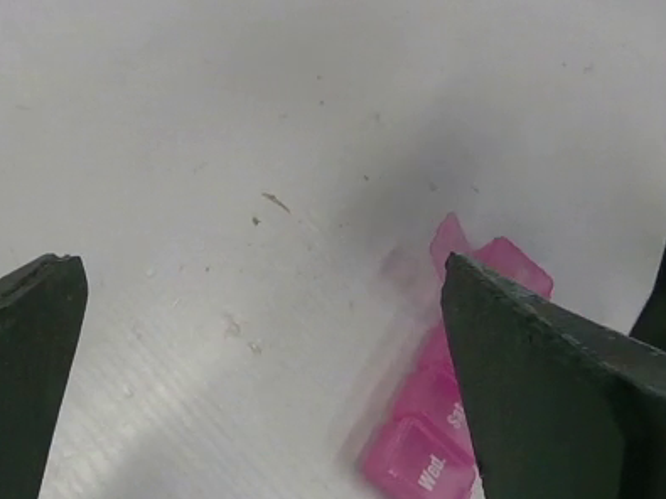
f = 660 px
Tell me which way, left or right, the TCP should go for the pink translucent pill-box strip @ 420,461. Right.
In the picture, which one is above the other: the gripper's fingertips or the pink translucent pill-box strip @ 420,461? The gripper's fingertips.
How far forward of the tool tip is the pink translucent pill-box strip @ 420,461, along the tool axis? 5 mm.
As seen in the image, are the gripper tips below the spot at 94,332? No.
